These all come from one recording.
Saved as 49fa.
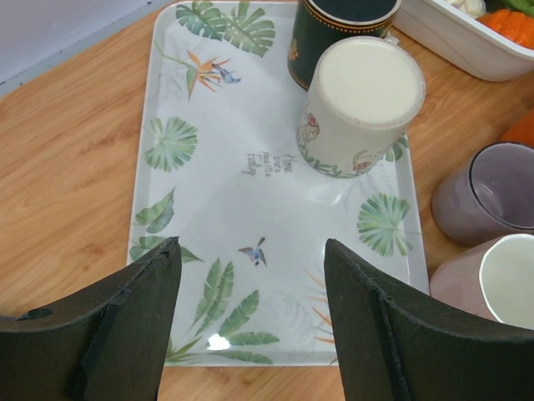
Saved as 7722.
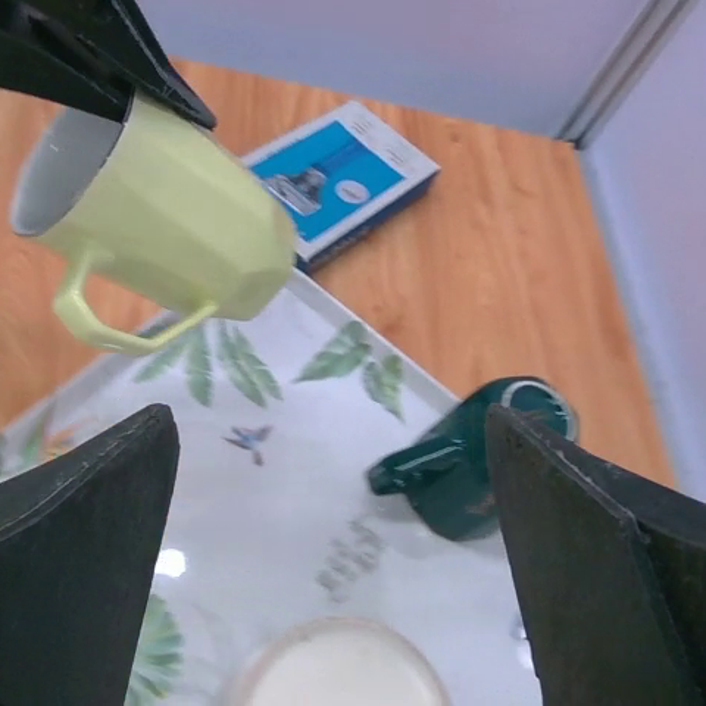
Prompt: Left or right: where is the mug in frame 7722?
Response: Left.

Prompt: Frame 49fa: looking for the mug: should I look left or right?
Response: Right.

